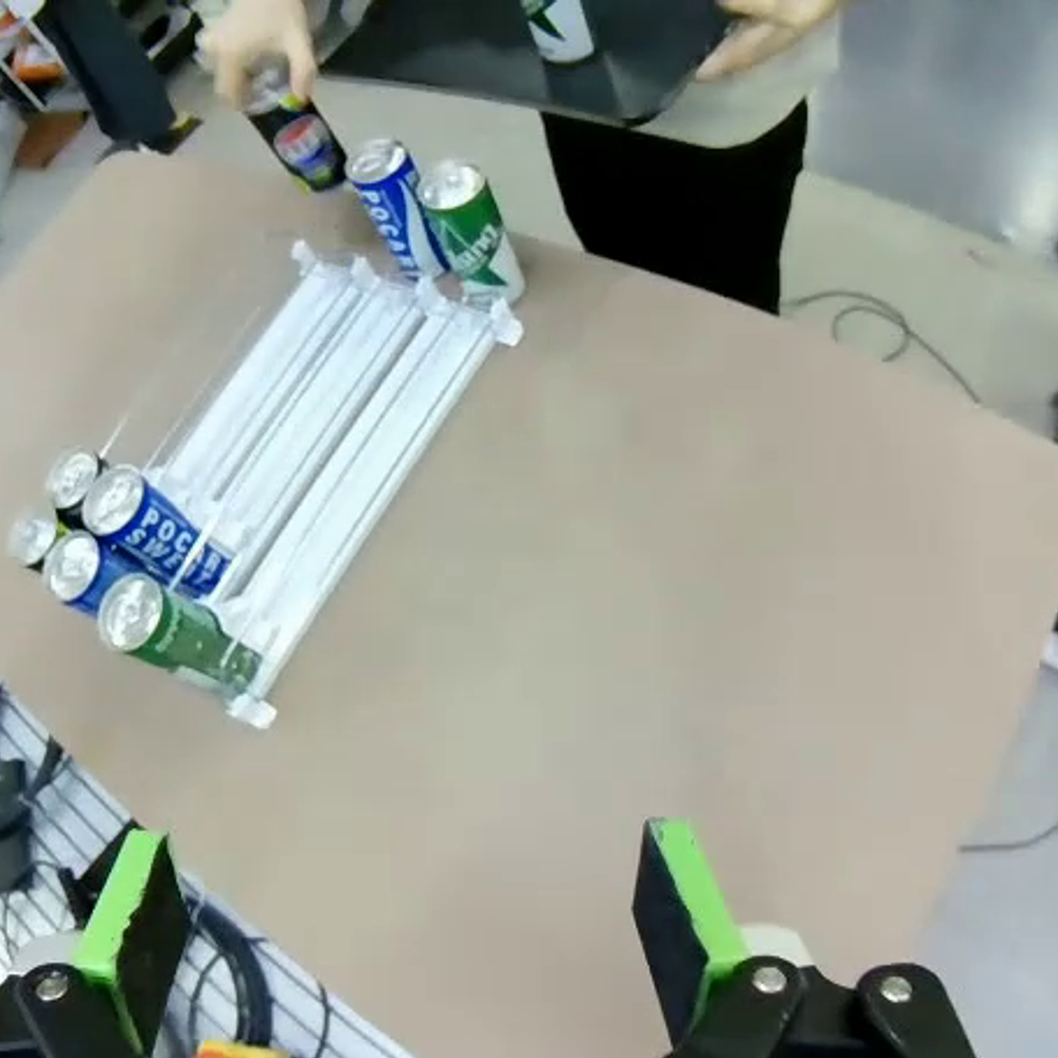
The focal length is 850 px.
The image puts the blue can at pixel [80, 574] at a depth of 548 millimetres.
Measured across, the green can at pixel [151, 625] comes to 49 millimetres.
